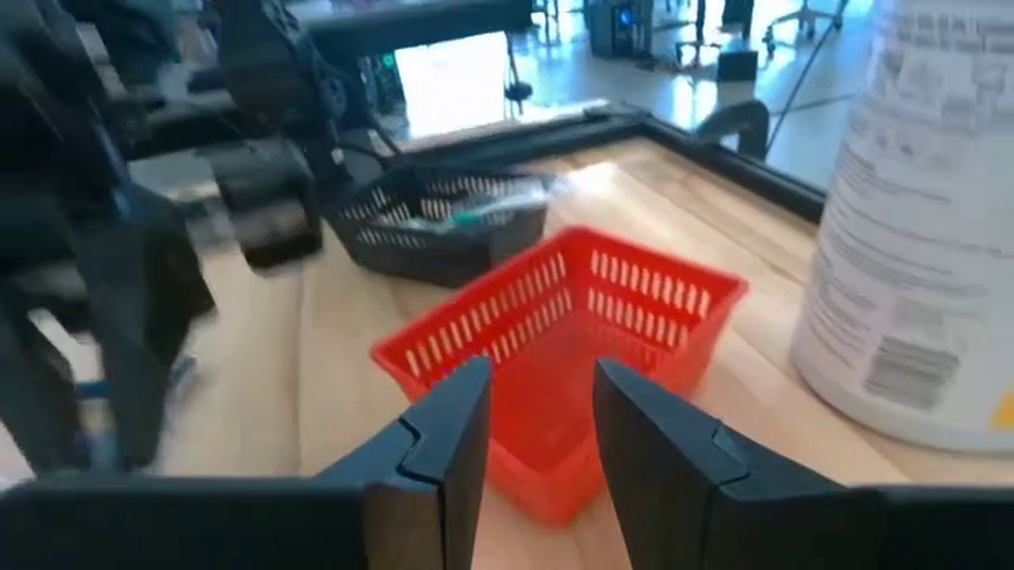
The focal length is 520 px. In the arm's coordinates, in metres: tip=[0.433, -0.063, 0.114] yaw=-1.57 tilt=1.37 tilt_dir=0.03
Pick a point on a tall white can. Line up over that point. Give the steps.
Tall white can: pixel (903, 342)
Going straight down, the gripper lands: below the image
Offset right in the image ≈ 0.142 m
Offset up in the image ≈ 0.080 m
Image right, in the arm's axes = (cos(yaw), sin(yaw)) = (cos(-1.57), sin(-1.57)) = (0.001, -1.000)
Image up, in the arm's axes = (-sin(yaw), cos(yaw)) = (1.000, 0.001)
Move = offset right * image right + offset up * image up = 0.142 * (0.001, -1.000) + 0.080 * (1.000, 0.001) = (0.080, -0.142) m
Target = tip + move = (0.433, -0.063) + (0.080, -0.142) = (0.513, -0.205) m
Length of the move = sqrt(0.080^2 + (-0.142)^2) = 0.163 m
Lined up already (within 0.02 m)? 0.163 >= 0.02, so no
